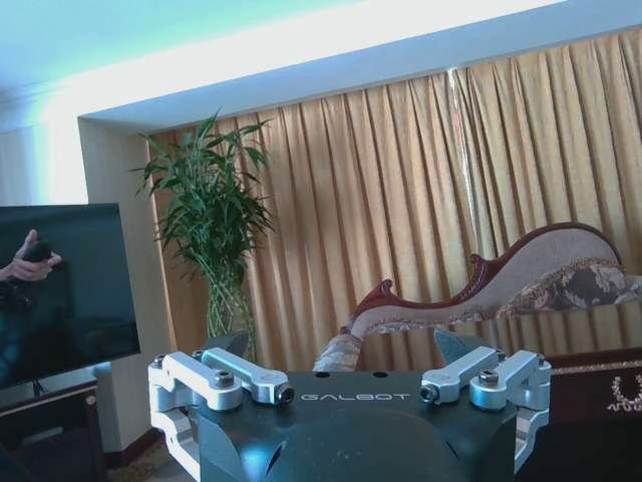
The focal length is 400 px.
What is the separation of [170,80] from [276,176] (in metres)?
1.042

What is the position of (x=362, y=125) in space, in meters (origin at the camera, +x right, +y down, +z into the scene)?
(0.316, -0.949, 3.090)

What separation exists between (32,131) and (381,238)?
253.7 cm

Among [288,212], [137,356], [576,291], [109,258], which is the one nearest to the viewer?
[576,291]

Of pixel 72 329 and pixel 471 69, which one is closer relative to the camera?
pixel 72 329

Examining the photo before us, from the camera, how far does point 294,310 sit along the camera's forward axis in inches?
124.27

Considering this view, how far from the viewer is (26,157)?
2632 mm

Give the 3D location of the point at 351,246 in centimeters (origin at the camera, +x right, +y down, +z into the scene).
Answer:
(22.9, 0.2, 309.7)

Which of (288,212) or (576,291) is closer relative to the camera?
(576,291)

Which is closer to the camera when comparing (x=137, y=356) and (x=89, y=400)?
(x=89, y=400)

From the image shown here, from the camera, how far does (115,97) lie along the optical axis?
252.4 cm

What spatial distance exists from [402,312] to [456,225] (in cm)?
92.4

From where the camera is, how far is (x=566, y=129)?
2.890m

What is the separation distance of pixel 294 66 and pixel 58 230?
5.456 feet

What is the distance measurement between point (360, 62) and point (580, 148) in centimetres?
174.7

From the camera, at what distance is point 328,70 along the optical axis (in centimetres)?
252.0

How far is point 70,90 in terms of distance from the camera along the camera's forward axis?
257.1 cm

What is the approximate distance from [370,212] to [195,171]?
1.332 m

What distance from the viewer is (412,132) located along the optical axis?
9.936ft

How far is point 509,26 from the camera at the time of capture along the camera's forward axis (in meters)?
2.322

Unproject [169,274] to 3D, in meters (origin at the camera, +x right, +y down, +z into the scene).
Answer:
(-1.273, 0.235, 3.279)

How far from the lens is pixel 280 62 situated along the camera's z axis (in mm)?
2360

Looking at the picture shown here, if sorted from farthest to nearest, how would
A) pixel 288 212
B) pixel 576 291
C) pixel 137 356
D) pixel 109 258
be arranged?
pixel 288 212
pixel 137 356
pixel 109 258
pixel 576 291
